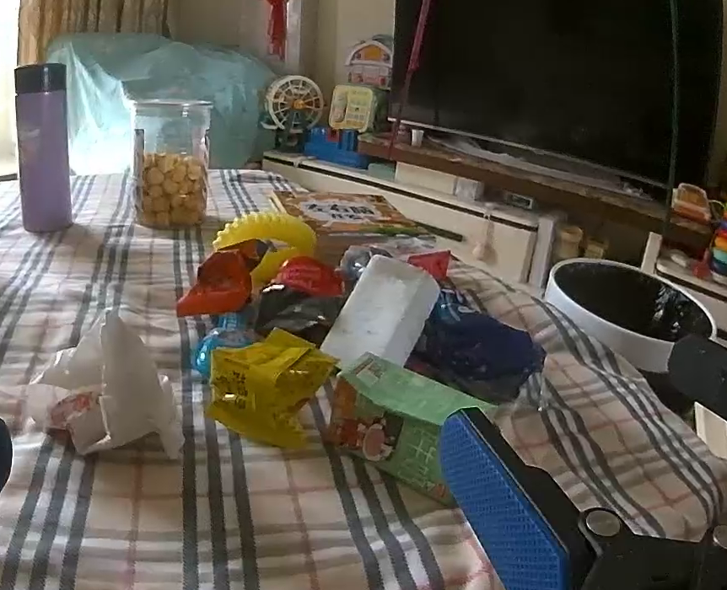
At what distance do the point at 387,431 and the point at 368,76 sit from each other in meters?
2.05

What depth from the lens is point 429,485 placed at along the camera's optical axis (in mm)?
260

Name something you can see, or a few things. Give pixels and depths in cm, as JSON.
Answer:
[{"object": "white foam block", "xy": [383, 313], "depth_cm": 32.8}, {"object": "biscuit jar", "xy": [170, 174], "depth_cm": 55.1}, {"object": "green carton", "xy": [387, 417], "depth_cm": 27.2}, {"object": "crumpled white tissue", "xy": [117, 383], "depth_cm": 23.1}, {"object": "blue bag", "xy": [478, 347], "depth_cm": 33.6}, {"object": "purple flask", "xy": [43, 147], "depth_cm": 47.6}]

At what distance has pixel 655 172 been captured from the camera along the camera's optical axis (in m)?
1.45

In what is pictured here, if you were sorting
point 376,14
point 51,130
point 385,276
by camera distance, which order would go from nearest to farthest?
point 385,276
point 51,130
point 376,14

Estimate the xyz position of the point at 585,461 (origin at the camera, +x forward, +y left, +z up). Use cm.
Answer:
(30.4, -14.9, -10.5)

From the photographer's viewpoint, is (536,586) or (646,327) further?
(646,327)

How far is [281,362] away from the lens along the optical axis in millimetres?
278

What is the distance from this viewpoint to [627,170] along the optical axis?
1.50 meters

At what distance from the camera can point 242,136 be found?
2.01 metres

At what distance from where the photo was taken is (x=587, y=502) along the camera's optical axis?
266 mm

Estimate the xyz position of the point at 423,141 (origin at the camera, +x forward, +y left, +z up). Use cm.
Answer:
(188.3, -24.2, 56.1)

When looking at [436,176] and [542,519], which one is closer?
[542,519]

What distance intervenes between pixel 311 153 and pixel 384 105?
0.36m

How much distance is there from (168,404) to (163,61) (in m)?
2.22

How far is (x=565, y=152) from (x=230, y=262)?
152.6cm

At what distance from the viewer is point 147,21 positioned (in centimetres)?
244.2

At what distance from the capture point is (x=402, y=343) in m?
0.33
